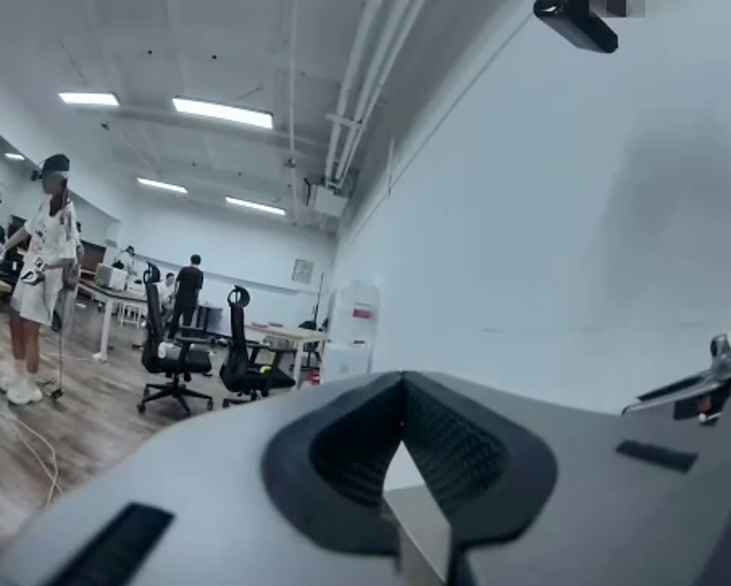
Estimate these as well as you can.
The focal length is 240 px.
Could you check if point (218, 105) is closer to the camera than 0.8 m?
no

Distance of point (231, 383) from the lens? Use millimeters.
1718

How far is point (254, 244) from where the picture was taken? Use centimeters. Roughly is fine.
456

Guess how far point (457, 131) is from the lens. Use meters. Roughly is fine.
0.89

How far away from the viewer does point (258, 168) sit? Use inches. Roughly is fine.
148

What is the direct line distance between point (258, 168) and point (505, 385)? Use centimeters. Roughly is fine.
456

